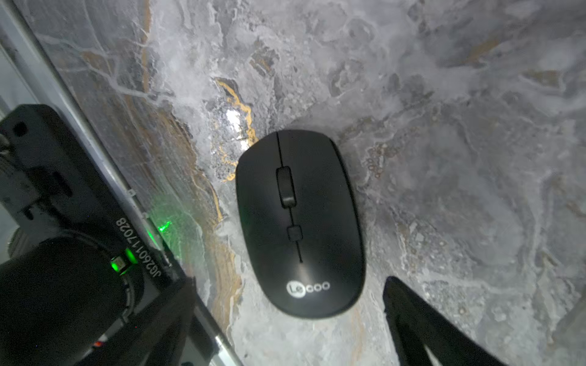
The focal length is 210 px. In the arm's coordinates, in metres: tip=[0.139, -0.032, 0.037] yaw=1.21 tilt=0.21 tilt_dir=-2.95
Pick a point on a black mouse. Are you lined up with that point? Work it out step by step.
Black mouse: pixel (294, 189)
Going straight down, the gripper lands at: (290, 289)
Error right in the picture ≈ 0.000 m
Error up in the picture ≈ 0.044 m
Picture right, in the arm's axes = (cos(yaw), sin(yaw)) = (cos(1.21), sin(1.21)) = (0.353, 0.936)
Picture up, in the arm's axes = (-sin(yaw), cos(yaw)) = (-0.936, 0.353)
Move = error right × picture right + error up × picture up = 0.000 × (0.353, 0.936) + 0.044 × (-0.936, 0.353) = (-0.041, 0.016) m
Target = tip + move = (0.139, -0.032) + (-0.041, 0.016) = (0.098, -0.016) m
Distance to move = √((-0.041)² + 0.016²) = 0.044 m
Lined up (within 0.02 m)? 0.044 ≥ 0.02, so no
